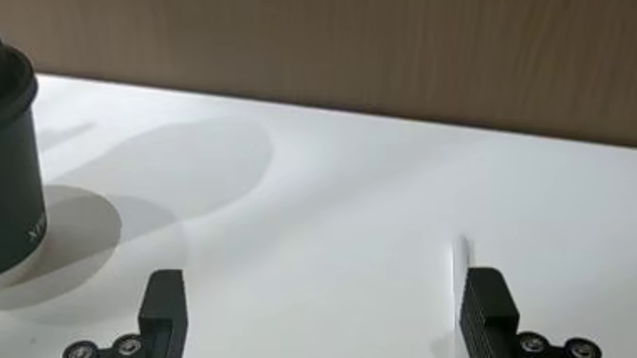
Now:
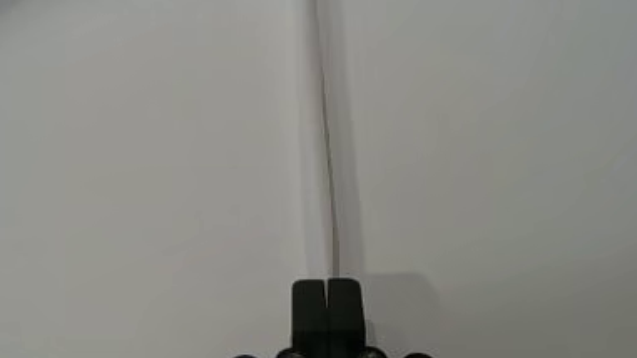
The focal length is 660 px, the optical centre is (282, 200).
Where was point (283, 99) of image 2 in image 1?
out of view
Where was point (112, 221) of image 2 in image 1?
out of view
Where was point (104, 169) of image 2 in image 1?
out of view
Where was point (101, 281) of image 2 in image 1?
out of view
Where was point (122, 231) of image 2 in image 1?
out of view
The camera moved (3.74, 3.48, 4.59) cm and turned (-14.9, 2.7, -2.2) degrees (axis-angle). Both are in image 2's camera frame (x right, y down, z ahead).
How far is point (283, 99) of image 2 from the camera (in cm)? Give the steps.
Same point in image 1: out of view, so can't triangulate
Depth ~ 23.4 cm
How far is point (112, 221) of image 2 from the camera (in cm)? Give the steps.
Same point in image 1: out of view, so can't triangulate
Depth ~ 19.7 cm
